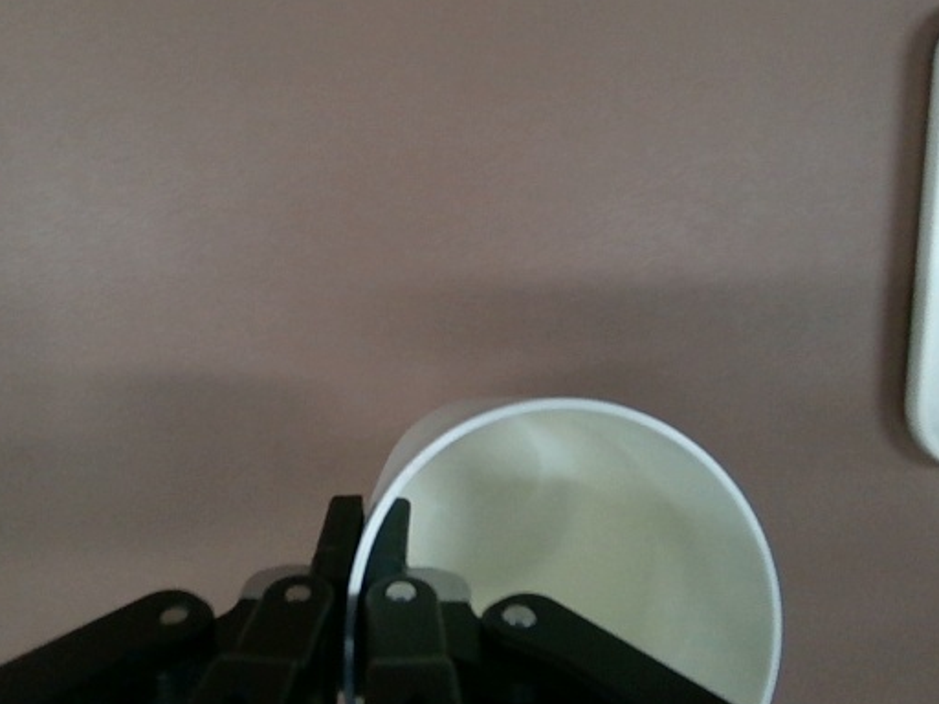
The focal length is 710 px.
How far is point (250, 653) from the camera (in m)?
0.097
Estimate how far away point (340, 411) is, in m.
0.307
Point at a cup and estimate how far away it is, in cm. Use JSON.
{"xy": [571, 499], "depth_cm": 19.5}
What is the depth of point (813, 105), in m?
0.324
